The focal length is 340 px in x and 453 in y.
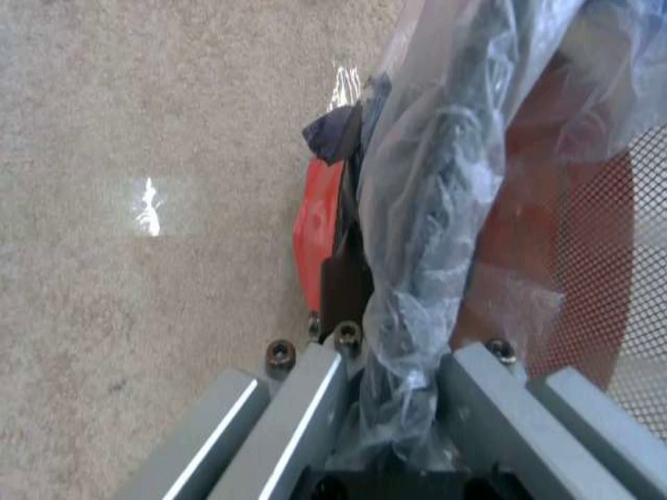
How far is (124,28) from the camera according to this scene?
0.312 metres

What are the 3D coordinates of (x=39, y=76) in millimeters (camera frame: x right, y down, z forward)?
(-260, -112, 296)

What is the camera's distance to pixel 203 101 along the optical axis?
1.096 feet

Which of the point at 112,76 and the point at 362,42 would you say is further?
the point at 362,42

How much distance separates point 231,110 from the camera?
34.1 centimetres

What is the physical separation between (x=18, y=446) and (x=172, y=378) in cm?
13.6

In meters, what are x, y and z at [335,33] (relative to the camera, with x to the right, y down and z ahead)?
(0.002, -0.173, 0.367)

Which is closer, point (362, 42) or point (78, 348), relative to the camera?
point (78, 348)

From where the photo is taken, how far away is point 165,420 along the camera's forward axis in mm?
338

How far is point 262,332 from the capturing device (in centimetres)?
36.0

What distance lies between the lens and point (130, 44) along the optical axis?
314 mm

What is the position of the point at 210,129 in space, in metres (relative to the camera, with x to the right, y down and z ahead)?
(-0.123, -0.087, 0.337)

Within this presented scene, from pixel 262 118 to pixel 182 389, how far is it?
22.5cm

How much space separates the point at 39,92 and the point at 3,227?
0.311 feet

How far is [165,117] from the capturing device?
326 millimetres

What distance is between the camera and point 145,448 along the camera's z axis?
0.334 metres

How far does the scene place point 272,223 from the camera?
0.358 m

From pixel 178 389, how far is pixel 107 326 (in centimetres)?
8.1

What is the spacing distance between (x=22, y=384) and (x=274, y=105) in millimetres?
307

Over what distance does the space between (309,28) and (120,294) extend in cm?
27.8
